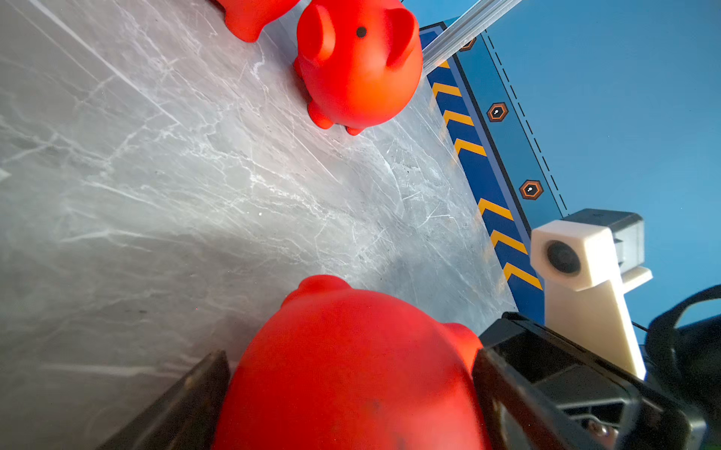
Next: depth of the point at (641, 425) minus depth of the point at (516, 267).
-0.498 m
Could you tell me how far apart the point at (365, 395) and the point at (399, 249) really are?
0.215 m
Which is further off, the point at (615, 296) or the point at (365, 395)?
the point at (615, 296)
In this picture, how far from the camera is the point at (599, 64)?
0.517 m
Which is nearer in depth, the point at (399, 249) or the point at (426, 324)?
the point at (426, 324)
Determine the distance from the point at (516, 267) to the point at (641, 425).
0.562 m
